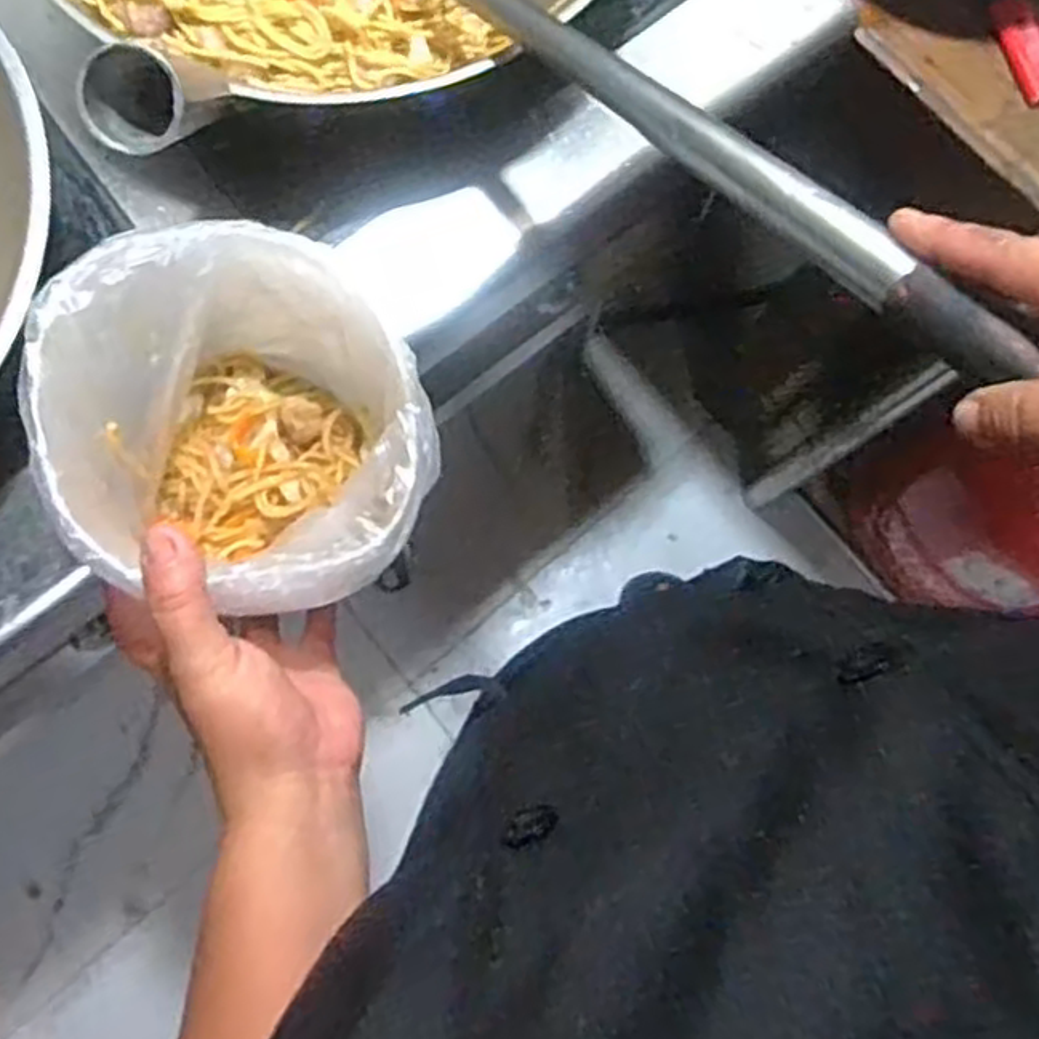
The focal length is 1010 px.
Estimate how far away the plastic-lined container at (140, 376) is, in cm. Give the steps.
Opposite edges: (20, 413), (434, 416)
Actual span ≈ 17.4 cm
Span in the image = √((434 - 20)² + (416 - 413)²) = 414 px
Distance = focal length · actual span / span in the image = 1010 · 17.4 / 414 = 42.4 cm
